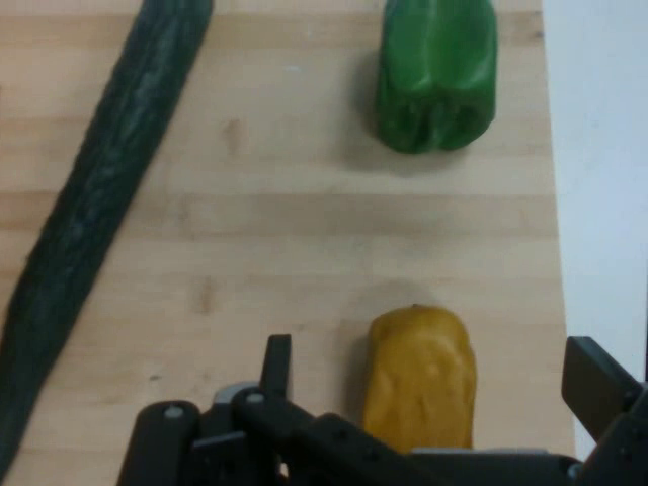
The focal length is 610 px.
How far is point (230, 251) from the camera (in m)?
0.345
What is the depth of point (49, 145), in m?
0.369
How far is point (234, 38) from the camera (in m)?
0.376
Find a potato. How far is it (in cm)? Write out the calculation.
Location: (422, 374)
Edges: (366, 375), (476, 383)
Apparent span = sqrt((476 - 366)^2 + (383 - 375)^2) = 110 px
True span: about 4.9 cm
Depth = focal length * true span / apparent span = 610 * 4.9 / 110 = 27.2 cm
